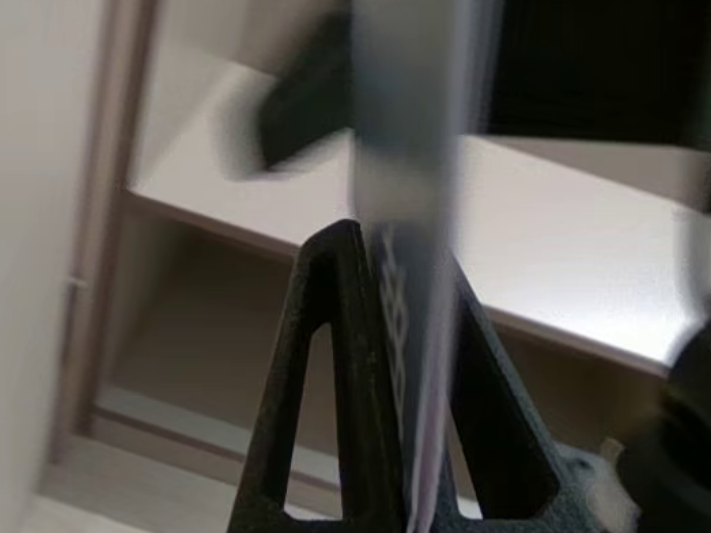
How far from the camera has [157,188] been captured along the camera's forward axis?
3.284ft

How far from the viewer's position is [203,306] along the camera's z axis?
52.38 inches

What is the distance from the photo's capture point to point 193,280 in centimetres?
136.7

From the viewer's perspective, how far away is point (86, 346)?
1.014 meters

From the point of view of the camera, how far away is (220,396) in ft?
3.955

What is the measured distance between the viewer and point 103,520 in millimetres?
1050

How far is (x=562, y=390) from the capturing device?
4.402ft

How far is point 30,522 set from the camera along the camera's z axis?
1014 mm

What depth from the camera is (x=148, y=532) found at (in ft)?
3.470
